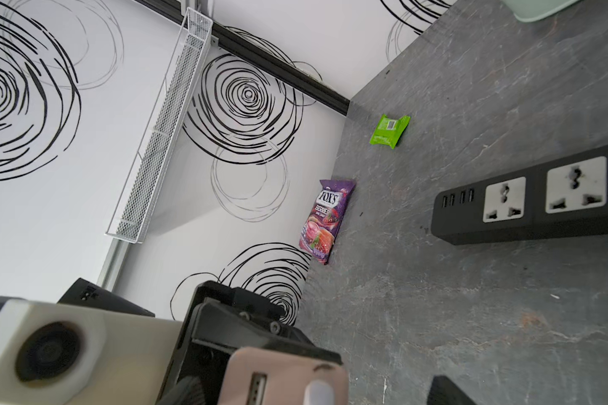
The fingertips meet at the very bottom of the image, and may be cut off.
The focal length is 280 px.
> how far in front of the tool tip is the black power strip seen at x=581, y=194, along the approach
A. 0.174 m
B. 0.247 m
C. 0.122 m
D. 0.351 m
C
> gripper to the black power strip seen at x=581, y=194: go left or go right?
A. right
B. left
A
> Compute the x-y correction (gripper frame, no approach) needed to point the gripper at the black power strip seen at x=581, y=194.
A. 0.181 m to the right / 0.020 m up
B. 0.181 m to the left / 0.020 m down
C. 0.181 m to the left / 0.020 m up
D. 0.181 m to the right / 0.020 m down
A
